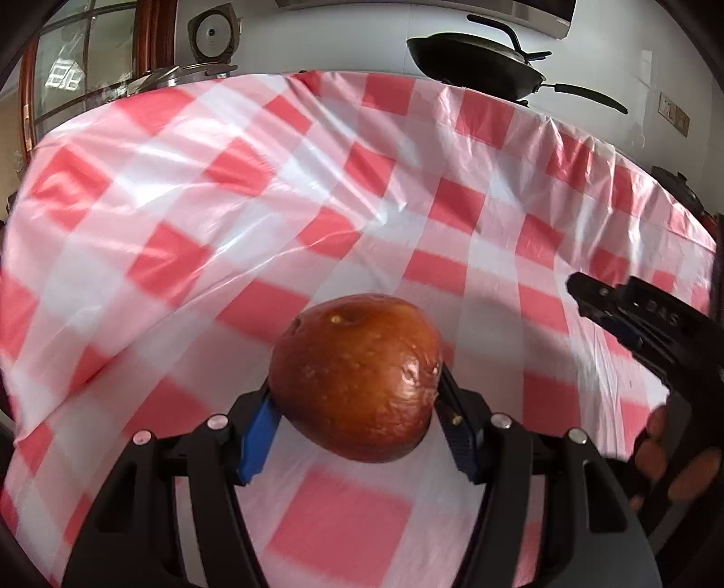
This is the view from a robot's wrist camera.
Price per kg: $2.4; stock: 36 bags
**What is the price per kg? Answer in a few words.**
$2.4 per kg

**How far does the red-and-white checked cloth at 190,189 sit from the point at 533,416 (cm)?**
31

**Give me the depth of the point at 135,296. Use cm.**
15

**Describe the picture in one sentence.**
A black gripper holds a shiny reddish-brown, potato-like object above a red-and-white checked tablecloth, with a dark pan in the background.

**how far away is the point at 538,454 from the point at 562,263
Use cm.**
31

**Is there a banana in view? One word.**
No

